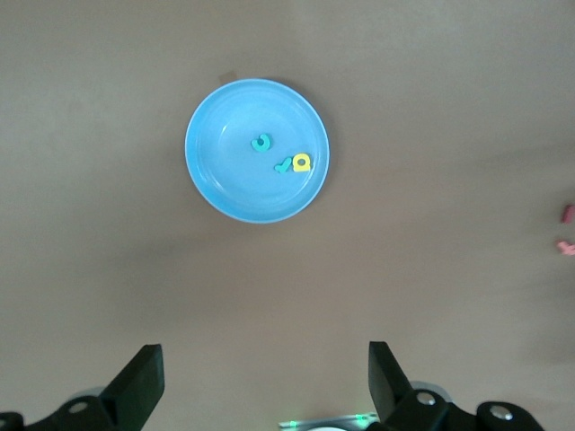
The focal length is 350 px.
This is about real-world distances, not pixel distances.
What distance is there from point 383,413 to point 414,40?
0.447 meters

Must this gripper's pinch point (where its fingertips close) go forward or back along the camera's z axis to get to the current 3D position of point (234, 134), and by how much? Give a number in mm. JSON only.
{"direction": "forward", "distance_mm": 322}

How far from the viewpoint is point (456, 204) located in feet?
1.687

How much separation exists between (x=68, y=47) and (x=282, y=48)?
28.5cm

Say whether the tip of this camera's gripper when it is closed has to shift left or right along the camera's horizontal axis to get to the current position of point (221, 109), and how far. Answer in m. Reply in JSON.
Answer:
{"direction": "left", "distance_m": 0.083}

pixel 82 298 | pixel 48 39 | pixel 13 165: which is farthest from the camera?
pixel 82 298

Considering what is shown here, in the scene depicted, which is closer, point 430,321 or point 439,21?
point 439,21

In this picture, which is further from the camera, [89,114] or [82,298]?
[82,298]

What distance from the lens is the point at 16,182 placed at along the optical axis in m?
0.533

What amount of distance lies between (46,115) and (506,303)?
0.768 m

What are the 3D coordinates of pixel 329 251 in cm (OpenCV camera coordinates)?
(6.2, 5.1, 55.3)

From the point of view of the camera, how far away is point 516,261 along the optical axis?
1.786 ft

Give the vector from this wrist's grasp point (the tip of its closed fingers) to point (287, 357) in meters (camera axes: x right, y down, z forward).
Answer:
(0.006, 0.192, 0.474)

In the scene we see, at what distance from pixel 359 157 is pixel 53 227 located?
497 millimetres

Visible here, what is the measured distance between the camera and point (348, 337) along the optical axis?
0.614m

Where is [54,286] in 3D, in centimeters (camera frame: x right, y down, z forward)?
(-41.3, 11.8, 60.3)

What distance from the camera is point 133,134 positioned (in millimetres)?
497

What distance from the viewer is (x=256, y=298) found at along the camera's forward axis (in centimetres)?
59.2

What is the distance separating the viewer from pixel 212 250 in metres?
0.562

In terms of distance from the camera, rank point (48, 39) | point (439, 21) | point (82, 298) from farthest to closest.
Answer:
point (82, 298), point (48, 39), point (439, 21)

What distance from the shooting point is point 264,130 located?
0.483 meters

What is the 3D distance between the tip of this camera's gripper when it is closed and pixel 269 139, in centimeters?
36.7

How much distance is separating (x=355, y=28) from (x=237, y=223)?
0.314 metres

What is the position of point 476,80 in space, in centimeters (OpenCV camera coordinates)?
(24.3, -18.2, 45.0)

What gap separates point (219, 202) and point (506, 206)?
0.424 meters

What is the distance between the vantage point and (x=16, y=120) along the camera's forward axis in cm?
49.8

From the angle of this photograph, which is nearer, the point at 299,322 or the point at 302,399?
the point at 299,322
